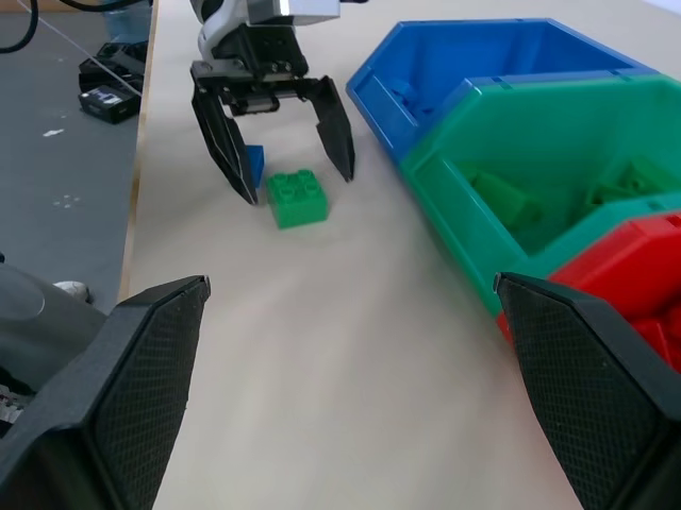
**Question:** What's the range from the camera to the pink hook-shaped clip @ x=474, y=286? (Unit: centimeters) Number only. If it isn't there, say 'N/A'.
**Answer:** N/A

